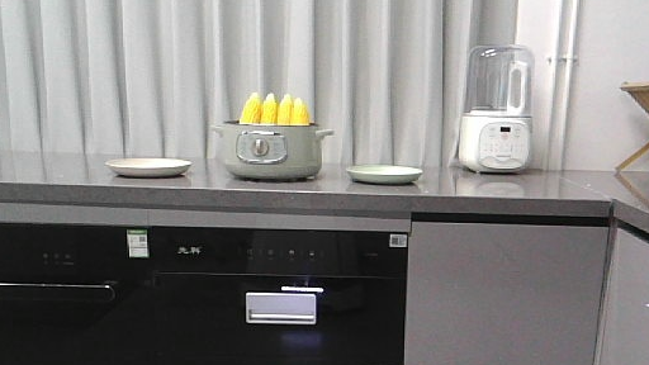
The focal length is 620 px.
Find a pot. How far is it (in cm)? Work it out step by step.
Location: (264, 152)
Edges: (221, 149), (321, 153)
Span in the image = sqrt((321 - 221)^2 + (153 - 149)^2) = 100 px
Physical span: about 25.5 cm
Depth = focal length * physical span / span in the image = 620 * 25.5 / 100 = 158.1 cm
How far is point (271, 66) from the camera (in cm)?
195.2
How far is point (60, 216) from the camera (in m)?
1.385
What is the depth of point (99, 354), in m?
1.460
